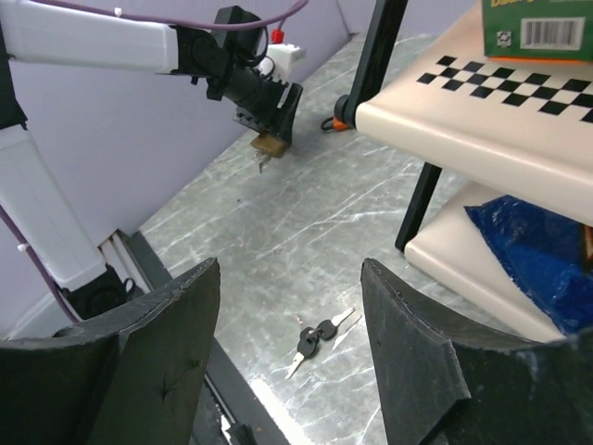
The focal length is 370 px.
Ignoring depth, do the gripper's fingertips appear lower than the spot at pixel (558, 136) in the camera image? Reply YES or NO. YES.
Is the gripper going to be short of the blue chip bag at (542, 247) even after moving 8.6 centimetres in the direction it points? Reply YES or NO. YES.
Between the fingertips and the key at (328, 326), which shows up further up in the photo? The fingertips are further up in the photo.
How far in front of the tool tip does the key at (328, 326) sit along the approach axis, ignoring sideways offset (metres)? Estimated 0.103 metres.
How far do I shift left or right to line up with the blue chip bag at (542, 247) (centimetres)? 22.5 centimetres right, approximately.
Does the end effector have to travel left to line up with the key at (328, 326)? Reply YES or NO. NO.
